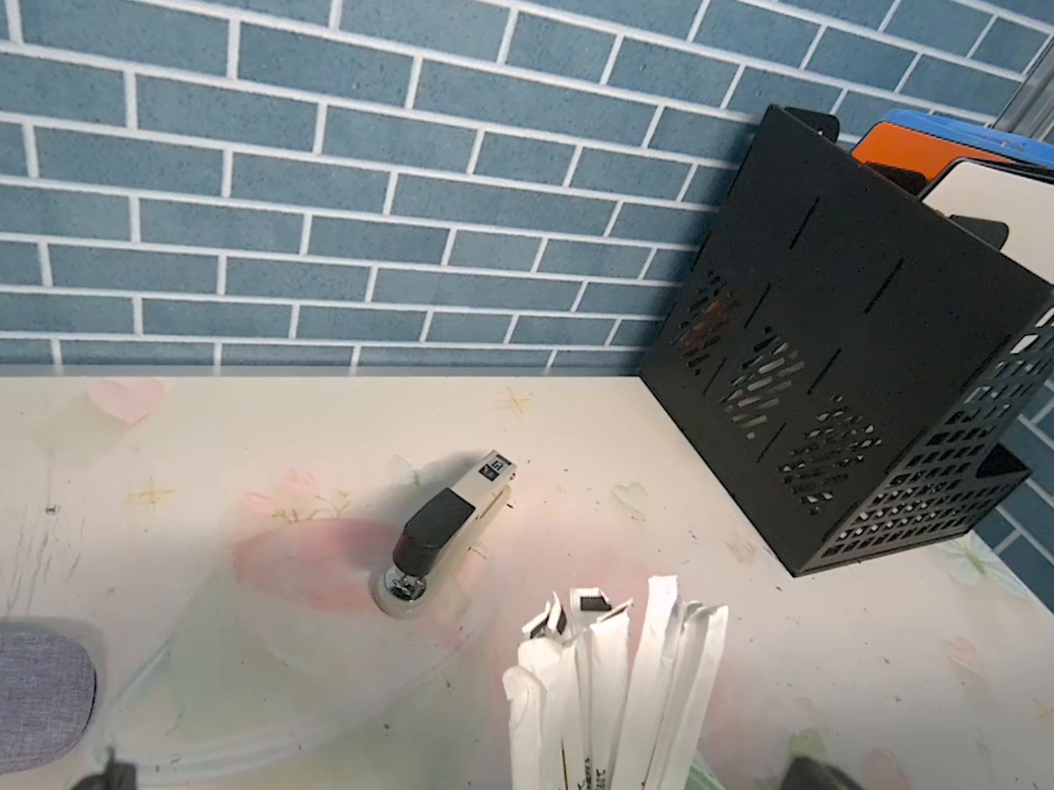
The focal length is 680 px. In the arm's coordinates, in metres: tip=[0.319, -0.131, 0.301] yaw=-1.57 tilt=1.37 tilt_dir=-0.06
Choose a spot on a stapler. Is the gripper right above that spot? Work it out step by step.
Stapler: at (445, 531)
Where the gripper would land: below the image
Offset right in the image ≈ 0.059 m
Offset up in the image ≈ 0.242 m
Image right, in the arm's axes = (cos(yaw), sin(yaw)) = (cos(-1.57), sin(-1.57)) = (0.001, -1.000)
Image up, in the arm's axes = (-sin(yaw), cos(yaw)) = (1.000, 0.001)
Move = offset right × image right + offset up × image up = 0.059 × (0.001, -1.000) + 0.242 × (1.000, 0.001) = (0.242, -0.059) m
Goal = tip + move = (0.319, -0.131) + (0.242, -0.059) = (0.561, -0.190) m
Length of the move = √(0.242² + (-0.059)²) = 0.249 m
Lined up (within 0.02 m)? 0.249 ≥ 0.02, so no
